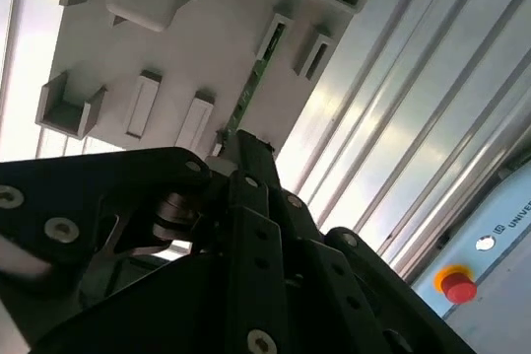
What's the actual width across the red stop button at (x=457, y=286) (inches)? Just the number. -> 1.2
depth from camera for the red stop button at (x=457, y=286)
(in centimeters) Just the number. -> 36.7
